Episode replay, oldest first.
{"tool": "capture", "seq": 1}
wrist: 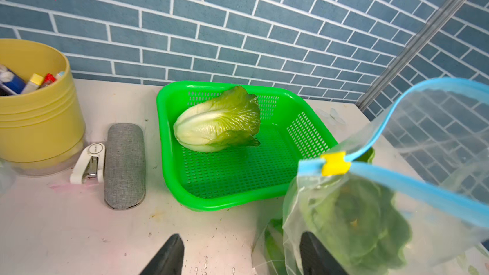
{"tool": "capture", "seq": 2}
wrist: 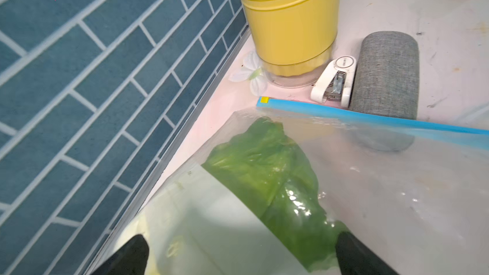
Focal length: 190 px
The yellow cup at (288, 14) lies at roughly 198 millimeters from the camera.
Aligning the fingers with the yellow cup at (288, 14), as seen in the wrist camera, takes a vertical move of 92 millimeters up.
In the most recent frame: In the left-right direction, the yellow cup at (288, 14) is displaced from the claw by 48 millimeters to the right.
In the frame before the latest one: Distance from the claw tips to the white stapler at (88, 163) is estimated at 335 millimeters.
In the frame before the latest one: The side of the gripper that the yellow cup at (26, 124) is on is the left.
